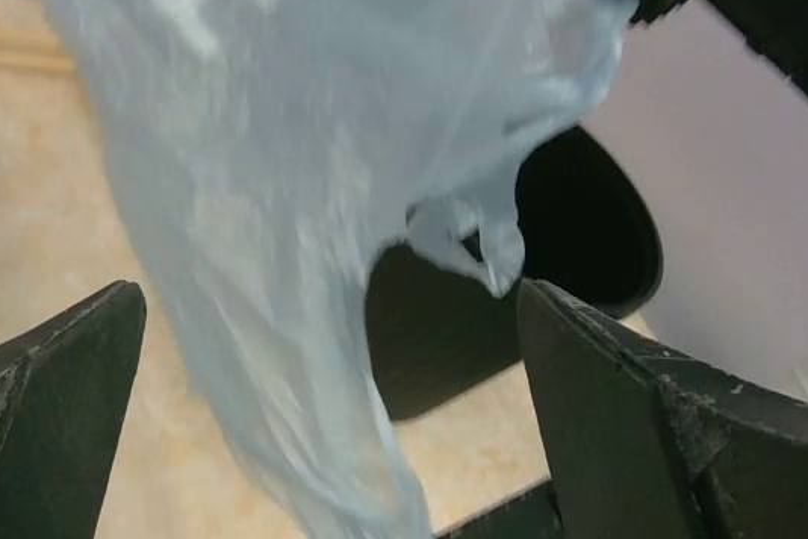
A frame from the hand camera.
Input: How far left or right of the fingertips is the bin at pixel [441, 327] in centimeters?
Output: Close to 8.5 centimeters right.
Input: How far away along the pointing direction is the bin at pixel [441, 327] from the gripper fingertips in centimeters?
Output: 17.0 centimeters from the fingertips.
